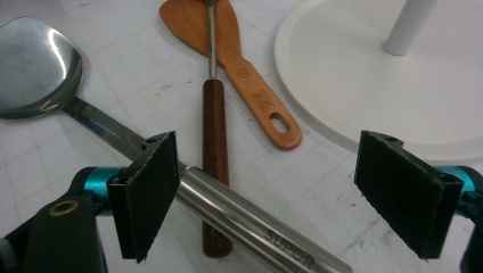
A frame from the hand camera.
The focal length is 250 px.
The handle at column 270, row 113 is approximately 2.5 cm in width.
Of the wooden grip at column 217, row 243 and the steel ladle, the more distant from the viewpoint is the steel ladle.
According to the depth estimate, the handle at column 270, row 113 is 18.8 cm from the camera.
